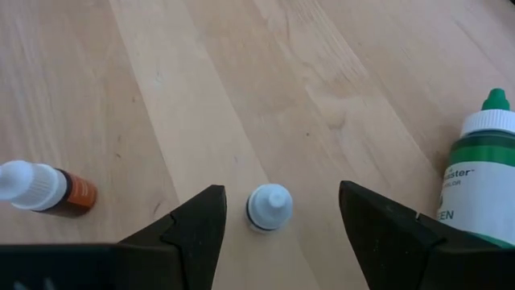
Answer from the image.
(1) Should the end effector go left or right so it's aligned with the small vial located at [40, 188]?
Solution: Hmm, left.
